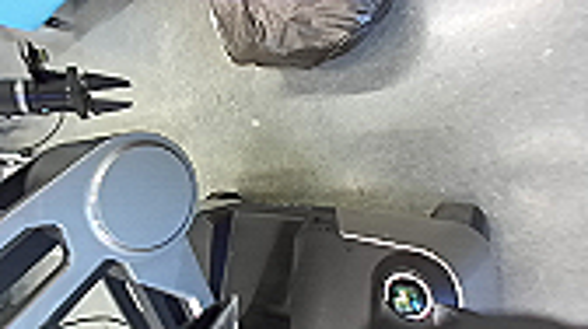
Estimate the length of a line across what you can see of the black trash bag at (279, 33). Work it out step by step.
Real size ≈ 28.0 cm
Edge pixels: (222, 33), (365, 33)
Size in pixels = 365 − 222 = 143 px
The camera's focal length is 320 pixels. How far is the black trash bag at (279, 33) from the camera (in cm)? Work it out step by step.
Depth = focal length × real size ÷ size in pixels = 320 × 28.0 ÷ 143 = 62.7 cm
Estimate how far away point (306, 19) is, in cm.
54.9
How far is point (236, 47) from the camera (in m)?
0.645
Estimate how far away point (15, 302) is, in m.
0.285
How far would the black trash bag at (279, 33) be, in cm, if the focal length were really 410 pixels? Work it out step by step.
Depth = focal length × real size ÷ size in pixels = 410 × 28.0 ÷ 143 = 80.3 cm
